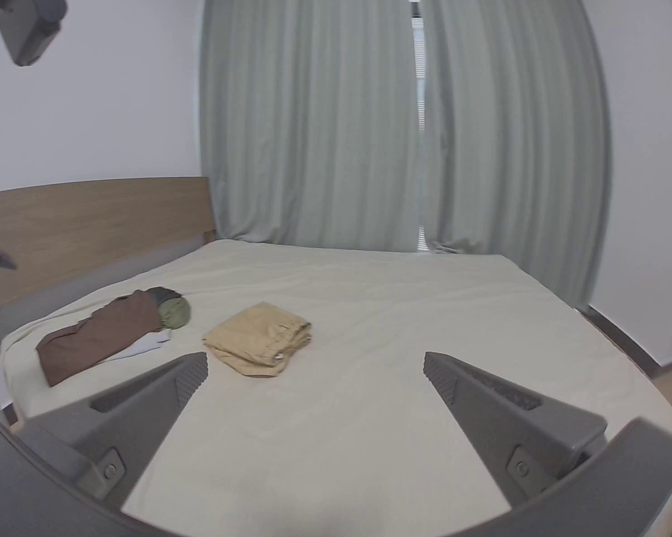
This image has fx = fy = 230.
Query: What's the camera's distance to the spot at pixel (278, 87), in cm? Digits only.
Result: 117.6
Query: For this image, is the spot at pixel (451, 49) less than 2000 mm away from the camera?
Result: Yes.
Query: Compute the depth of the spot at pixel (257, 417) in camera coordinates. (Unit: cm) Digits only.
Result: 39.2
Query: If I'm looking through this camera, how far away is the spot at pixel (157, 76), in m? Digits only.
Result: 0.871
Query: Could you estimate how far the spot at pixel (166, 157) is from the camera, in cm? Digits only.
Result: 111.6
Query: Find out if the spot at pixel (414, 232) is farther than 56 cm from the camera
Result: Yes.
